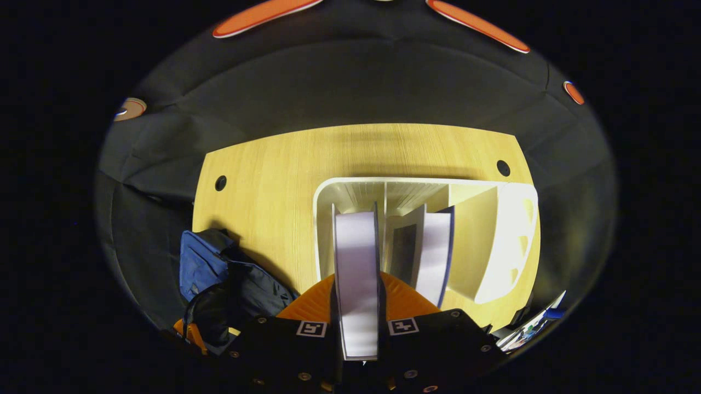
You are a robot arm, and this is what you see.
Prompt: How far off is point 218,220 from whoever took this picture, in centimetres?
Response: 39.8

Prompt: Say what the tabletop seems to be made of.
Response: The tabletop seems to be made of light-coloured wood or a wood-look laminate.

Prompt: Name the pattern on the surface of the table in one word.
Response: Woodgrain

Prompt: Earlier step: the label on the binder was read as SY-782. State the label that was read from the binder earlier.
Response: The label was SY-782

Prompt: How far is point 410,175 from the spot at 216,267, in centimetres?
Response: 51.9

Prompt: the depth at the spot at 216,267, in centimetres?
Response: 29.5

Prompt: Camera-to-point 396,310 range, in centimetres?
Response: 8.2

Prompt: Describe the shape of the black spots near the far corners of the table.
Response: Round or oval

